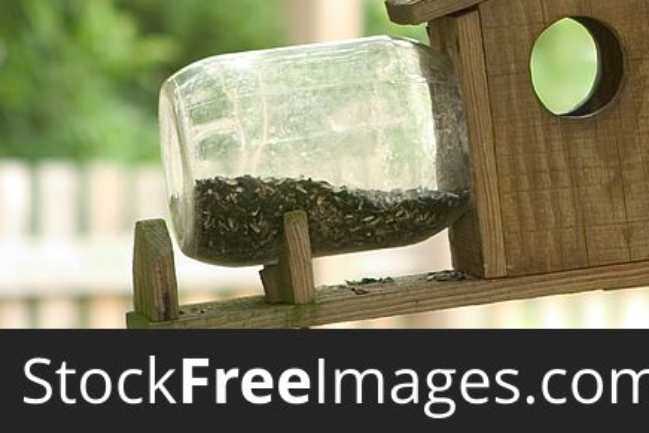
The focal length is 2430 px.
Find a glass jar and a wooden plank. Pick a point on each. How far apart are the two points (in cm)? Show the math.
Glass jar: pixel (314, 148), depth ≈ 156.9 cm
Wooden plank: pixel (414, 298), depth ≈ 155.3 cm
Offset in the image plane ≈ 11.6 cm
Depth offset = 156.9 - 155.3 = 1.6 cm
Distance = √(offset in the image plane² + depth offset²) = √(11.6² + 1.6²) = 11.7 cm
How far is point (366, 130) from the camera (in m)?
1.581
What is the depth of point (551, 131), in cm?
160.3
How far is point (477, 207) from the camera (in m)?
1.584
